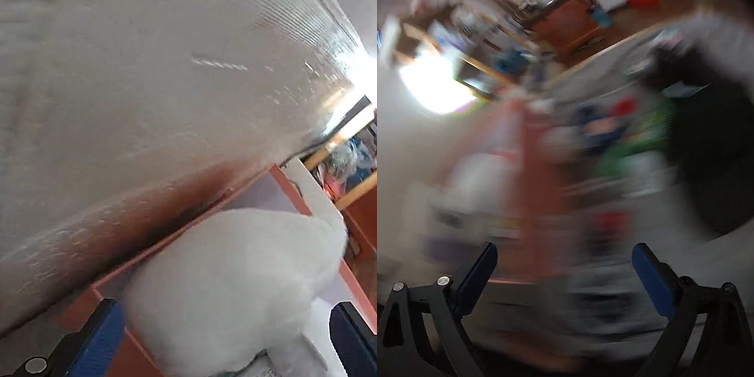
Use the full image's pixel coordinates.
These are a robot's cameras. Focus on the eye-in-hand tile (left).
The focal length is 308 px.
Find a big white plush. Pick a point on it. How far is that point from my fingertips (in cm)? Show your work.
Where the fingertips would meet: at (221, 300), depth: about 13.1 cm
Big white plush: at (237, 287), depth: about 19.5 cm
Ahead = object depth - fingertip depth = 19.5 - 13.1 = 6.4 cm
Right of the fingertips: about 1.1 cm
Down from the fingertips: about 0.9 cm
Straight-line distance = sqrt(ahead^2 + right^2 + down^2) = sqrt(6.4^2 + 1.1^2 + 0.9^2) = 6.6 cm
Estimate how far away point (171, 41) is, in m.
0.102
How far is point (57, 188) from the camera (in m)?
0.135
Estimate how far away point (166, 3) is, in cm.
8.1
